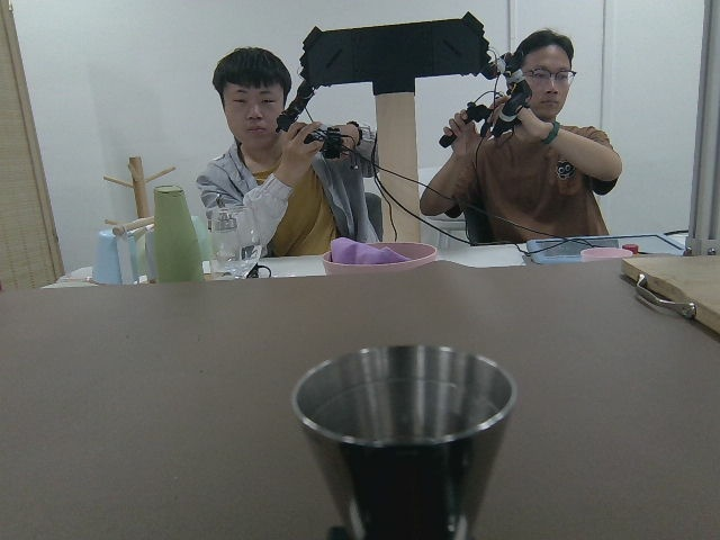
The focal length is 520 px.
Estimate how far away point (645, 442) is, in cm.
28.5
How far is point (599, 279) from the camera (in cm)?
60.3
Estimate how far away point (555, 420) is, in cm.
31.4
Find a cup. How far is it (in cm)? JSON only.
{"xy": [403, 422], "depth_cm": 13.4}
